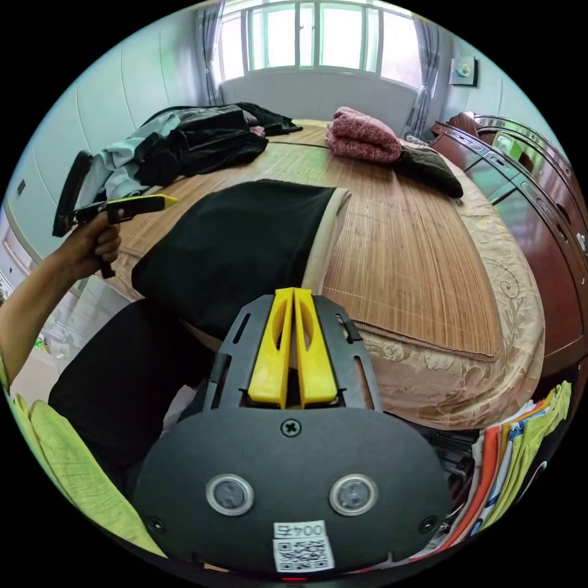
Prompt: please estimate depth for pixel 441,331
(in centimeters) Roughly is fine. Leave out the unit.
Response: 20

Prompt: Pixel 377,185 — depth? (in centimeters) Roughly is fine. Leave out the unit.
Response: 39

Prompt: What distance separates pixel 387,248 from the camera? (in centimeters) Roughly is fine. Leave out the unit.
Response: 27

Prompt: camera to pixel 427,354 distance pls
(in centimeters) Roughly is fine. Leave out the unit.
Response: 18

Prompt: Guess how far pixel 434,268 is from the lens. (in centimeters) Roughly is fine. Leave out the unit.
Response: 25

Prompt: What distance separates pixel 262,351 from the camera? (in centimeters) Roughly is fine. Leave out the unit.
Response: 7

